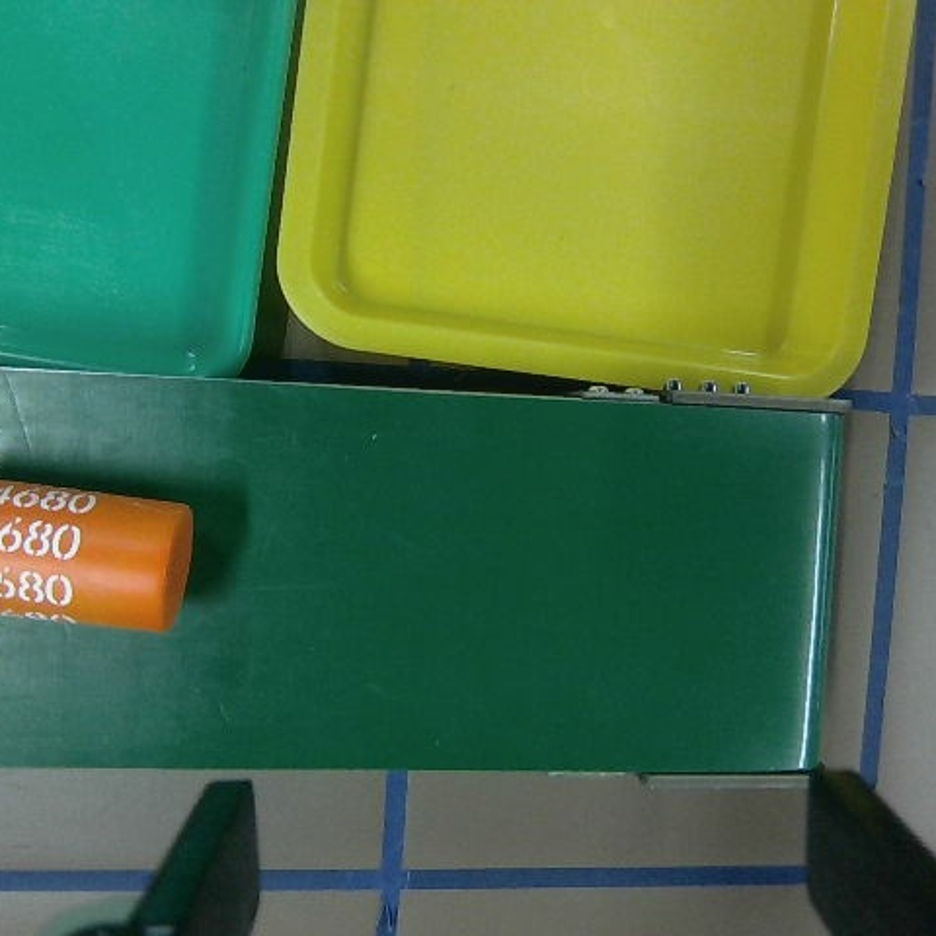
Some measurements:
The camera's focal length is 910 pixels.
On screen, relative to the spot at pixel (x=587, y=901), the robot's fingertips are higher.
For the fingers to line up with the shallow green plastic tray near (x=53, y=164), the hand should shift 7.3 inches to the left.
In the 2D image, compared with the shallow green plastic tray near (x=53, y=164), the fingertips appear lower.
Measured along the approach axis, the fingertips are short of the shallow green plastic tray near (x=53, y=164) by 9.8 inches.
